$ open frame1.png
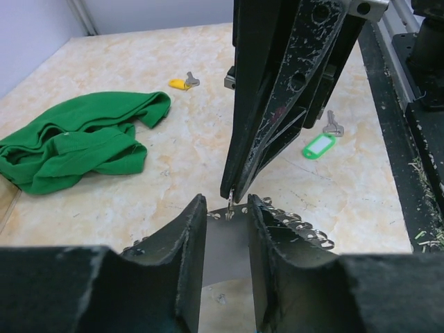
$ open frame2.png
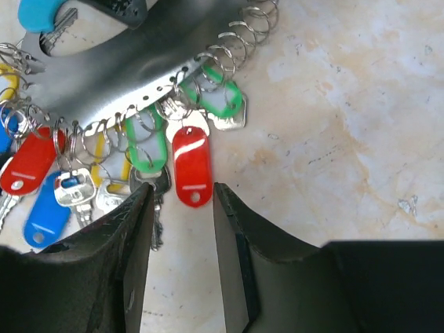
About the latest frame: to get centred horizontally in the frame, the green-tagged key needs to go right.
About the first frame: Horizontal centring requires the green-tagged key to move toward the left.
